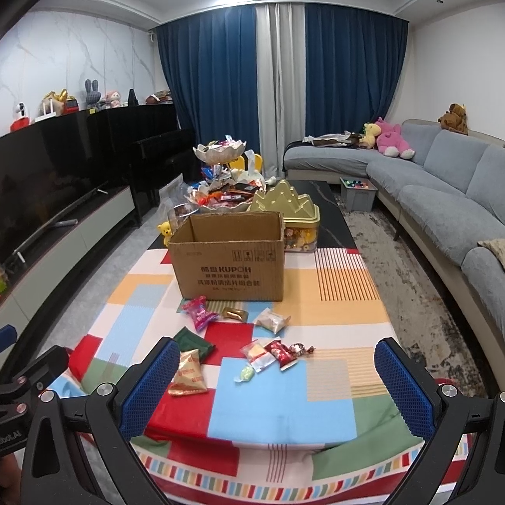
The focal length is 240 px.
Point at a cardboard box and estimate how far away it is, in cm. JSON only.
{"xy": [225, 256], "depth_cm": 45.2}
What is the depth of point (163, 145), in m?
1.83
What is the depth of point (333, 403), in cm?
33.3
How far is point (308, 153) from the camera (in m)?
1.98
